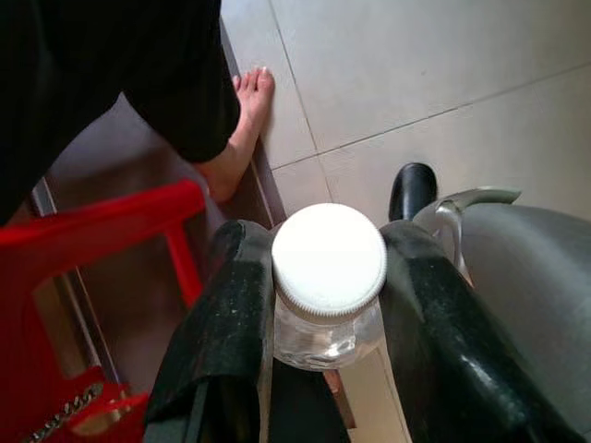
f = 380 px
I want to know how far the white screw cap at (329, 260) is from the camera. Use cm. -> 8.6cm
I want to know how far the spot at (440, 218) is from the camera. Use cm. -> 31.7cm
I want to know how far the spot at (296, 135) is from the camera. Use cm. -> 68.1cm
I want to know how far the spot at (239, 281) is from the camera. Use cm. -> 6.8cm
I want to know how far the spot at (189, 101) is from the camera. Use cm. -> 34.5cm
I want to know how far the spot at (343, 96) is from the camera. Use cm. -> 65.7cm
